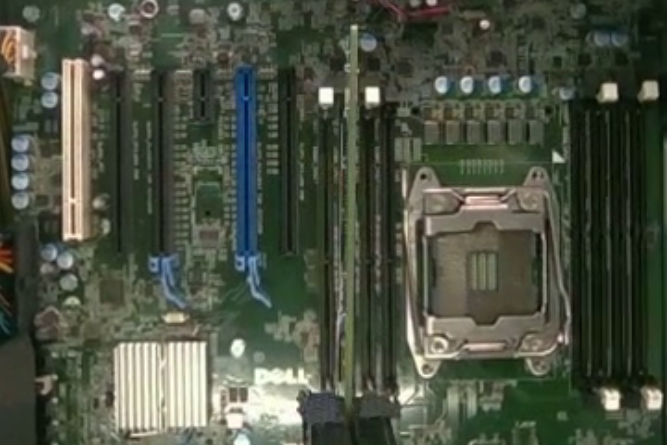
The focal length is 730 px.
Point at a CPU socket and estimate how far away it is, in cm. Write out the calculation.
Location: (486, 290)
Edges: (484, 188), (488, 359)
Span in pixels = sqrt((488 - 484)**2 + (359 - 188)**2) = 171 px
Real span ~ 8.3 cm
Distance = focal length * real span / span in pixels = 730 * 8.3 / 171 = 35.4 cm
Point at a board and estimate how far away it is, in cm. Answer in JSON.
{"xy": [173, 377], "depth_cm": 35.1}
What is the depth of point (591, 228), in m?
0.36
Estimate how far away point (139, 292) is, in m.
0.36
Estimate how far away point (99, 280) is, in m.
0.36
